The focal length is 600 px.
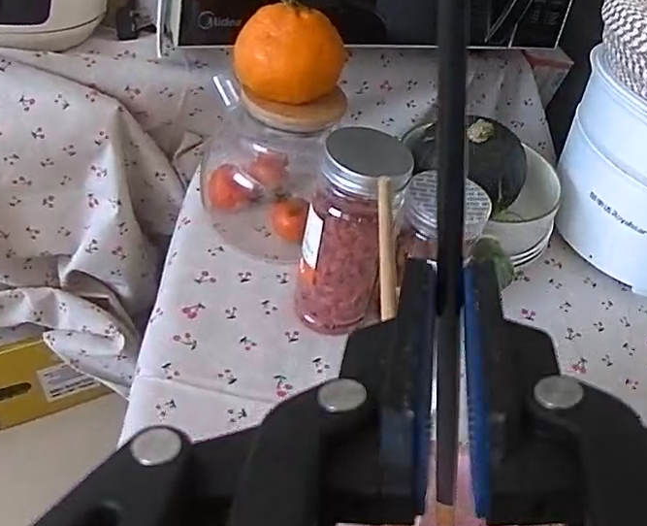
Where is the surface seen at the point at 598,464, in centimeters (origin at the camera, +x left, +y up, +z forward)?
(-3.1, -2.6, 6.4)

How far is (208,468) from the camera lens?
7.9cm

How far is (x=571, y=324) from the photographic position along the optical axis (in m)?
0.481

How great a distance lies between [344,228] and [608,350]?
25.9cm

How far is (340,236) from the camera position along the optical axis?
37.9cm

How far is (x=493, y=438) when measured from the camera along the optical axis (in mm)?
76

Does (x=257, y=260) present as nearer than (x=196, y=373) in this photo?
No

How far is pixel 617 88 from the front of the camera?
17.24 inches

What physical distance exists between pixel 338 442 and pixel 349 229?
0.301 meters

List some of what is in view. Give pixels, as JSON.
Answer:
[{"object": "wooden stick", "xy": [386, 246]}]

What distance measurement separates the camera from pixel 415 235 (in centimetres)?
38.8

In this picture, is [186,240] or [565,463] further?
[186,240]

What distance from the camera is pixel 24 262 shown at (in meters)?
0.575

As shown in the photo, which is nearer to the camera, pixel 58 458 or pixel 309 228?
pixel 309 228

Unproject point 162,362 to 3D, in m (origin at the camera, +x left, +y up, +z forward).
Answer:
(0.111, -0.071, 0.397)

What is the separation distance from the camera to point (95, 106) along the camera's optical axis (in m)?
0.488

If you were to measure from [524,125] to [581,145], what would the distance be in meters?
0.245

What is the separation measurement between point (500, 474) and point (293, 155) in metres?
0.384
